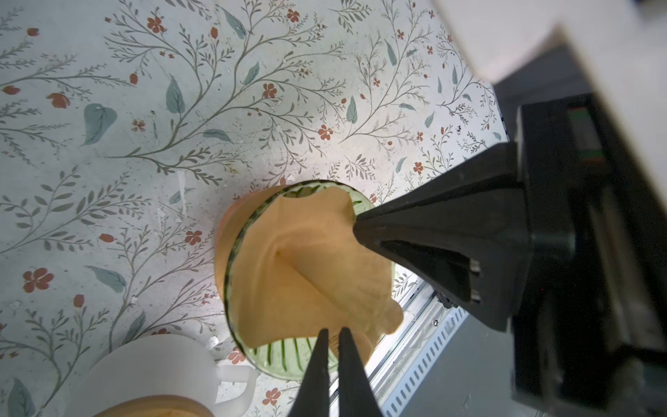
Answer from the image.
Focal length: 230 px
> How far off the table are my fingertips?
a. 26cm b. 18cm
b
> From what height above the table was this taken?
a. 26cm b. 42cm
a
